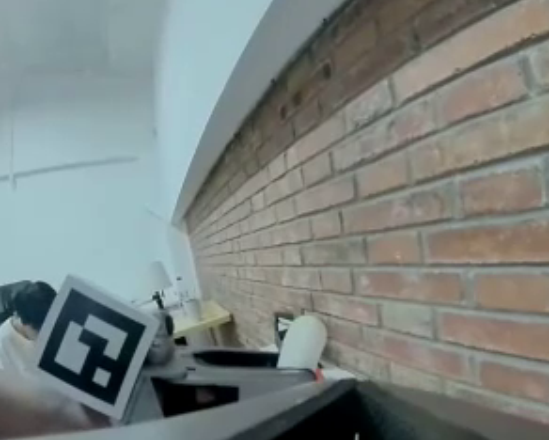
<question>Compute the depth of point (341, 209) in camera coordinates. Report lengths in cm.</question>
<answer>Roughly 52.0 centimeters.</answer>
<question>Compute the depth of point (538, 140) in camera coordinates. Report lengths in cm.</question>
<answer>Roughly 19.5 centimeters.</answer>
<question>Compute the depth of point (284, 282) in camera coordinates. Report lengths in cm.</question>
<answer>Roughly 79.7 centimeters.</answer>
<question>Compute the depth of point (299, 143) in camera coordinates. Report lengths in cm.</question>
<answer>Roughly 62.7 centimeters.</answer>
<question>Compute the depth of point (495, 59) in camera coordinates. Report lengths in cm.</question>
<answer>Roughly 22.5 centimeters.</answer>
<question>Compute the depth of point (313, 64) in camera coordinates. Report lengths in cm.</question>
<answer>Roughly 54.4 centimeters.</answer>
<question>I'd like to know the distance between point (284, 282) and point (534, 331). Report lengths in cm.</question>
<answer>Roughly 64.4 centimeters.</answer>
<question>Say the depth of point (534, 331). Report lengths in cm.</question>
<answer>Roughly 20.5 centimeters.</answer>
